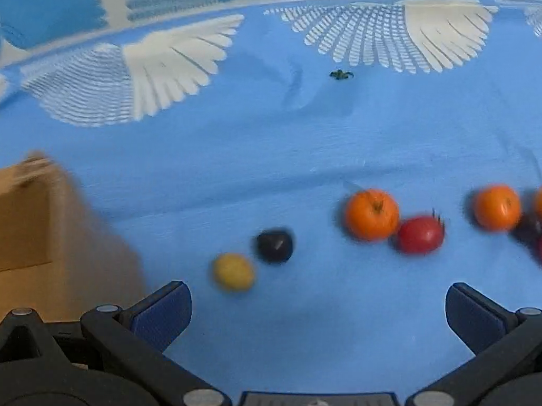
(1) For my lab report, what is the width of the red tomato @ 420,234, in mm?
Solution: About 35 millimeters
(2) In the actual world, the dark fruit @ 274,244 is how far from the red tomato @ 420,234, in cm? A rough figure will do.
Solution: About 10 centimeters
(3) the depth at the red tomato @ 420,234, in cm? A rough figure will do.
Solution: About 26 centimeters
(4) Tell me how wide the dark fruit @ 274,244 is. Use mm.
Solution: About 26 millimeters
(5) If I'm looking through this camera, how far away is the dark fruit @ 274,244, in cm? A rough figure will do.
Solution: About 26 centimeters
